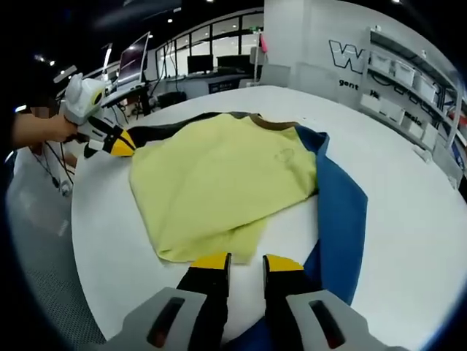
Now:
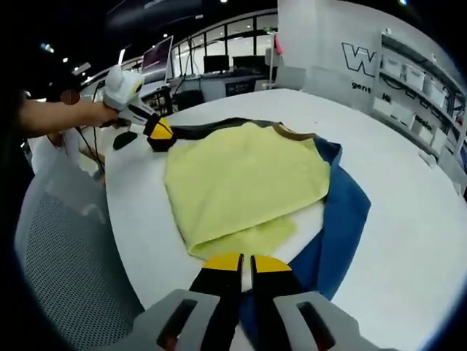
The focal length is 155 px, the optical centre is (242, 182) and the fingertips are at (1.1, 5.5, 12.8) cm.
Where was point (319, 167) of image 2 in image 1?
[303, 158]
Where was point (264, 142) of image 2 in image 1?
[240, 134]
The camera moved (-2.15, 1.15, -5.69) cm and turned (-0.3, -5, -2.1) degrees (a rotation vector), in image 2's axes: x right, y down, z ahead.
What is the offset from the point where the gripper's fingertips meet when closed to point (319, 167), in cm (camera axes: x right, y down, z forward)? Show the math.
In image 1: (303, 158)
Lens distortion: too large to triangulate
Estimated depth ≈ 25.4 cm
Right of the camera ≈ 14.0 cm
Down from the camera ≈ -2.9 cm
From the fingertips = (right, down, depth) − fingertips = (14.0, -2.9, 25.4) − (1.1, 5.5, 12.8) = (12.9, -8.4, 12.6) cm
Between the fingers? no
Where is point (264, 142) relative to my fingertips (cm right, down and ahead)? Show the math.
In image 1: (240, 134)
Lens distortion: small
Corrected for the turn = (240, 134) rotated by (0.3, 5, 2.1) degrees = (255, 133)
Parallax in x = 255 − 264 = -9 px, too small to triangulate
Estimated depth ≈ 32.3 cm
Right of the camera ≈ 4.8 cm
Down from the camera ≈ -8.6 cm
From the fingertips = (right, down, depth) − fingertips = (4.8, -8.6, 32.3) − (1.1, 5.5, 12.8) = (3.7, -14.1, 19.5) cm
Between the fingers? no
